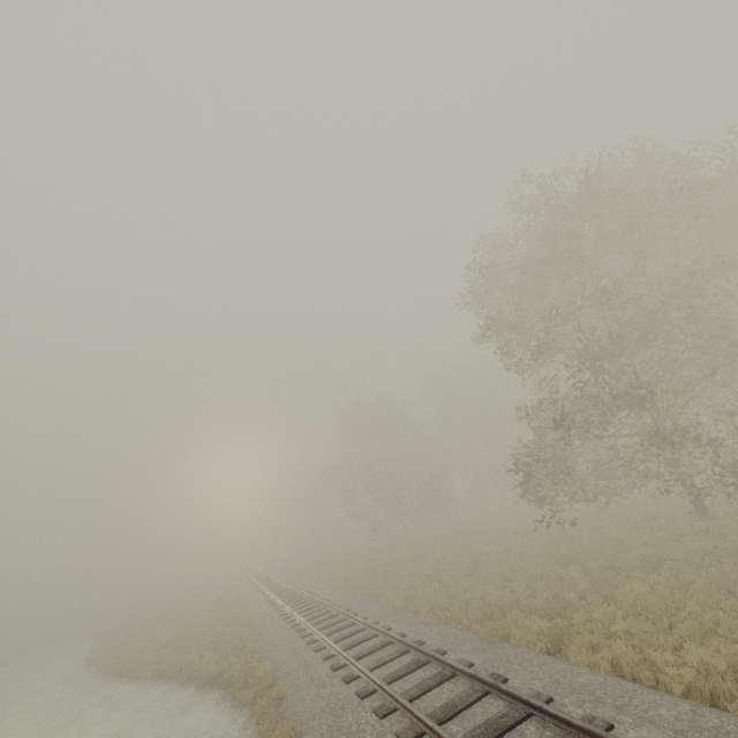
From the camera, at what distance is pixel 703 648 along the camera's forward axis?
23.9 ft

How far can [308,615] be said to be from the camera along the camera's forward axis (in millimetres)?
18406

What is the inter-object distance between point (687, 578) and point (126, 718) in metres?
20.8

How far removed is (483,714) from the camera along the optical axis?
6.88m

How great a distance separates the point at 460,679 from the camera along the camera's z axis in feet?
27.2

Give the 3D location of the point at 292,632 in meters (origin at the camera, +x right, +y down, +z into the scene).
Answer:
(-3.38, 11.60, 16.25)

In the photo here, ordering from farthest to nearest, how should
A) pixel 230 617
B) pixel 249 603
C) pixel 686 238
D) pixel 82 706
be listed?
1. pixel 249 603
2. pixel 230 617
3. pixel 82 706
4. pixel 686 238

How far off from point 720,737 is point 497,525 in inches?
1042

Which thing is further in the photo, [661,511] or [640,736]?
[661,511]

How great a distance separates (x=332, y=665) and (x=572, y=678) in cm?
690

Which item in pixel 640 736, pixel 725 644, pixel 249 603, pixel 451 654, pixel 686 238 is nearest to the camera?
pixel 640 736

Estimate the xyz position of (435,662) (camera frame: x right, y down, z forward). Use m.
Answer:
(1.67, 7.38, 9.28)

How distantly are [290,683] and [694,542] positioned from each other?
13834mm

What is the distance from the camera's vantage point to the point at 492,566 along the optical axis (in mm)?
18547

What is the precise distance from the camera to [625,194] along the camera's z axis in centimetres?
1491

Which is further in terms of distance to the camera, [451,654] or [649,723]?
[451,654]

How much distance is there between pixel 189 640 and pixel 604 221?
31.0 metres

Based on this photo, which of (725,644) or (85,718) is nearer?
(725,644)

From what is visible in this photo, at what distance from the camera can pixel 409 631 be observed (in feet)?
40.1

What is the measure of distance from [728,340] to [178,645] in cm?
3393
